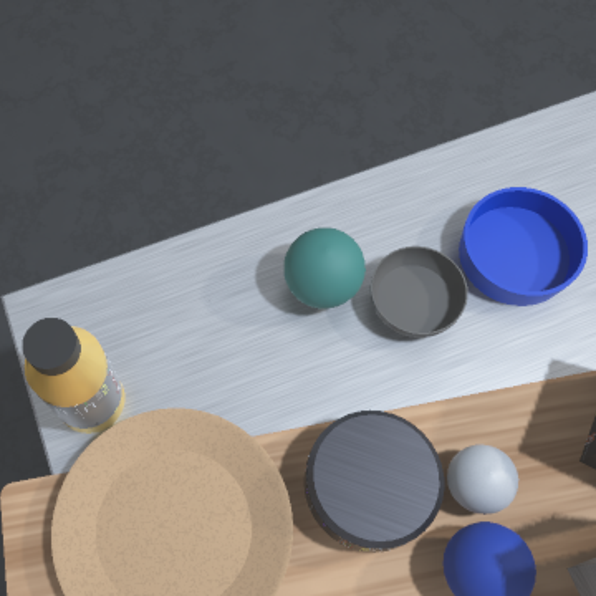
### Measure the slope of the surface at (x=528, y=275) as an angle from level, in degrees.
Roughly 0 degrees

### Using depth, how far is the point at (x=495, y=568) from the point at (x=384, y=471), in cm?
Roughly 8.2 cm

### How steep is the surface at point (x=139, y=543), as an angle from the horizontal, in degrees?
Roughly 0 degrees

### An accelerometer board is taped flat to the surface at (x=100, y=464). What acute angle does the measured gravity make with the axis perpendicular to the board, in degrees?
Roughly 24 degrees

